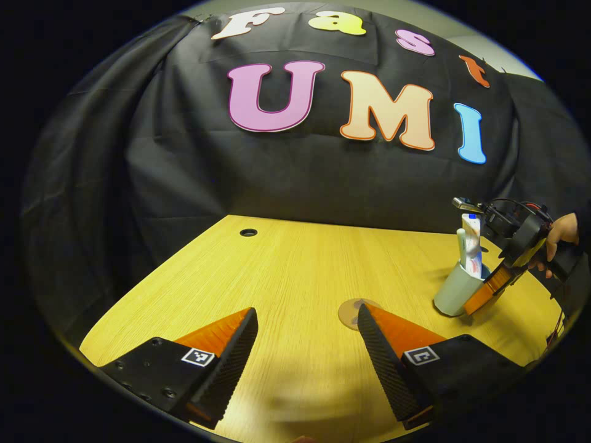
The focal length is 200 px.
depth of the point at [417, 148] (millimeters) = 529
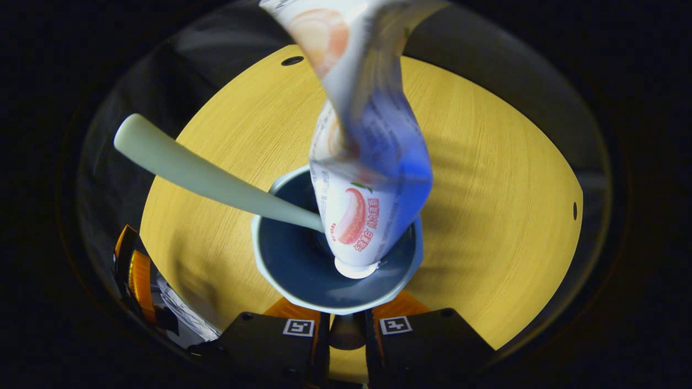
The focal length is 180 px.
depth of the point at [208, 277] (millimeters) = 204
